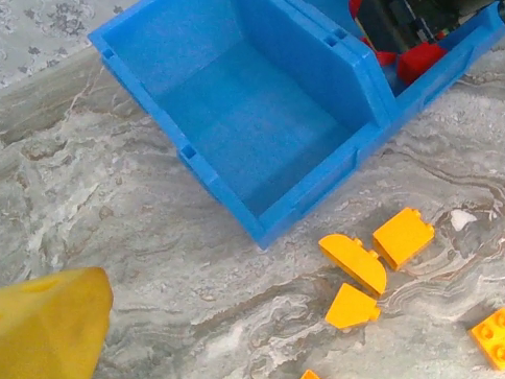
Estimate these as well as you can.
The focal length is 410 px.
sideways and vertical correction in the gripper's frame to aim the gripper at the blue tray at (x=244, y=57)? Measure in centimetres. 7.8 to the left / 5.4 down
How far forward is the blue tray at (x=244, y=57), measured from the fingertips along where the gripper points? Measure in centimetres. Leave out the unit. 39.9
